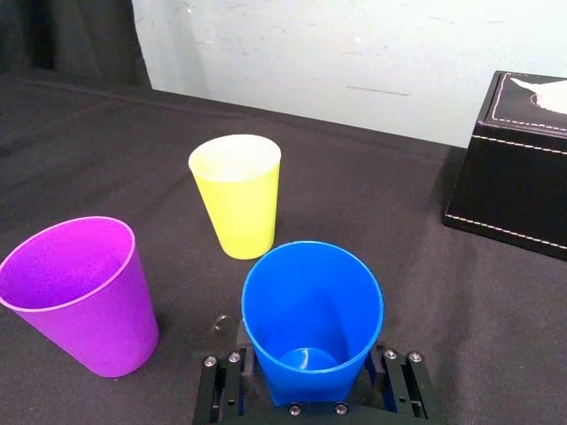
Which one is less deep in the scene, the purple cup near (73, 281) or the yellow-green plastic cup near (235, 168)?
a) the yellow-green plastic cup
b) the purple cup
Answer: b
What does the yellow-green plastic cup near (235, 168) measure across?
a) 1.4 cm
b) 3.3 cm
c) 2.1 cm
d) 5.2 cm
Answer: d
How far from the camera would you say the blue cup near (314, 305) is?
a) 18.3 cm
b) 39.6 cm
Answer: a
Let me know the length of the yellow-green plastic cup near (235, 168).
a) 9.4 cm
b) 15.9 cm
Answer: a
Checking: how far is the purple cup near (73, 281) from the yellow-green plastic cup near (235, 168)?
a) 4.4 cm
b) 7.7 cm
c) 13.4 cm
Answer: c
